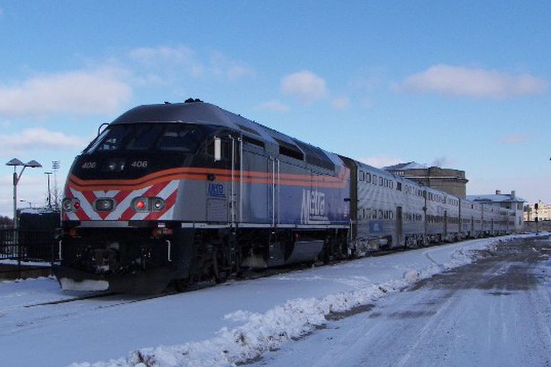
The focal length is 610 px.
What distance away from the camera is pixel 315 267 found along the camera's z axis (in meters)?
20.8

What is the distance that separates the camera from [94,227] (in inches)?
470

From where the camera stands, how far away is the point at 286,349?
817 centimetres

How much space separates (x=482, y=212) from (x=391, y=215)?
4164cm

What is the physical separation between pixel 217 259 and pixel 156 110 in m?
3.63

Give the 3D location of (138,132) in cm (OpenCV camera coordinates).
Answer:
(-292, -109, 1300)

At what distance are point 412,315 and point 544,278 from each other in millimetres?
8939

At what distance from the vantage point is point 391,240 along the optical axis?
106ft

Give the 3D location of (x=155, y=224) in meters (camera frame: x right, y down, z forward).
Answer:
(-2.30, 0.78, 11.66)

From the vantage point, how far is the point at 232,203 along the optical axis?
14021 millimetres

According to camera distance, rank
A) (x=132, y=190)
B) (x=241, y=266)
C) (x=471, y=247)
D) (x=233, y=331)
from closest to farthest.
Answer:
1. (x=233, y=331)
2. (x=132, y=190)
3. (x=241, y=266)
4. (x=471, y=247)

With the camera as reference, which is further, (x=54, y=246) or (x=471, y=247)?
(x=471, y=247)

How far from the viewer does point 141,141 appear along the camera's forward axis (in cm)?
1276

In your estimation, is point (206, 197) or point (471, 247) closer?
point (206, 197)

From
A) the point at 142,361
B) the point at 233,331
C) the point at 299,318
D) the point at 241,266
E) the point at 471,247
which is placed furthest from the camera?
the point at 471,247

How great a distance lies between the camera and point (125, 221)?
11720 mm

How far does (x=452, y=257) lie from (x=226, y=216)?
16744mm

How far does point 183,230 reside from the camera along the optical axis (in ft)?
39.2

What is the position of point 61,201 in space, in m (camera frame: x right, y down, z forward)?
(-4.43, 0.37, 12.60)

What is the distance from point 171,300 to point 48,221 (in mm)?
11948

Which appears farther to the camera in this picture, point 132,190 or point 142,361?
point 132,190

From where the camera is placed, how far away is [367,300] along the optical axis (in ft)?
43.3

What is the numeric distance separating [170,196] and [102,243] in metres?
1.61
